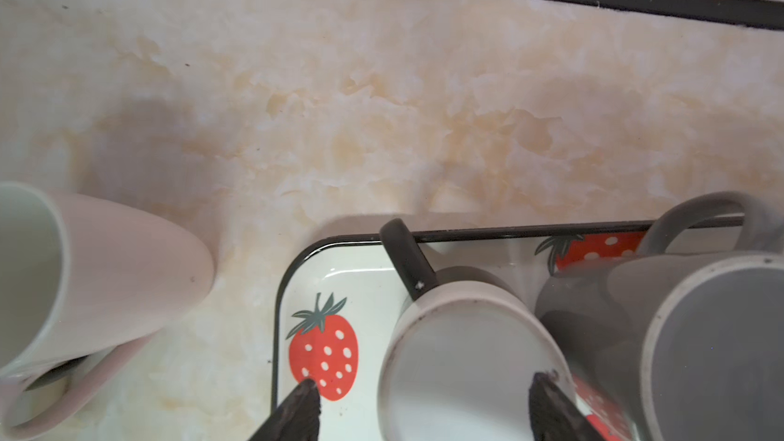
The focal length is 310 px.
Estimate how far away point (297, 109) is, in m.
0.249
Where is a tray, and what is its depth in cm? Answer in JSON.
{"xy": [343, 273], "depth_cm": 22.0}
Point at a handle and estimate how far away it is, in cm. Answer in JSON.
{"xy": [762, 234], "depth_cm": 11.9}
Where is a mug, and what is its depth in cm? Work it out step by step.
Pixel: (470, 347)
Edges: (383, 362), (566, 364)
Apparent size = √((566 - 383)² + (364 - 362)²) = 183 px
Physical size ≈ 6.4 cm
Depth = focal length × physical size / apparent size = 310 × 6.4 / 183 = 10.8 cm
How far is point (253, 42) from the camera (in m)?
0.263
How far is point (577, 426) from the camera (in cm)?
7.1
